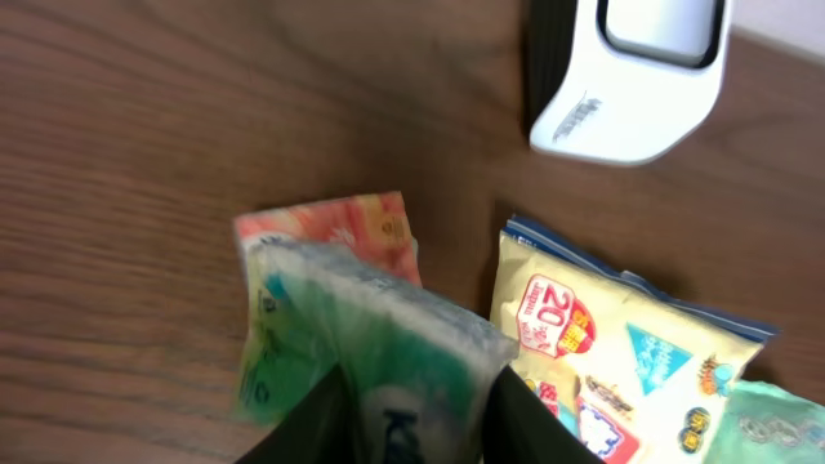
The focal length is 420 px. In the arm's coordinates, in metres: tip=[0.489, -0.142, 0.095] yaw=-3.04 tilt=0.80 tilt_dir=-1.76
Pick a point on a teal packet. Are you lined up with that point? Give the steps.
Teal packet: at (771, 429)
Going straight down, the gripper lands at: (410, 381)
Error right in the picture ~ 0.199 m
Error up in the picture ~ -0.025 m
Picture right, in the arm's axes = (cos(yaw), sin(yaw)) = (cos(-3.04), sin(-3.04)) = (-0.995, -0.101)
Picture up, in the arm's axes = (-sin(yaw), cos(yaw)) = (0.101, -0.995)
Move = error right * picture right + error up * picture up = 0.199 * (-0.995, -0.101) + (-0.025) * (0.101, -0.995) = (-0.201, 0.005) m
New position = tip + move = (0.489, -0.142) + (-0.201, 0.005) = (0.288, -0.137) m
Distance to move = sqrt((-0.201)**2 + 0.005**2) = 0.201 m
Lined up (within 0.02 m)? 0.201 >= 0.02, so no
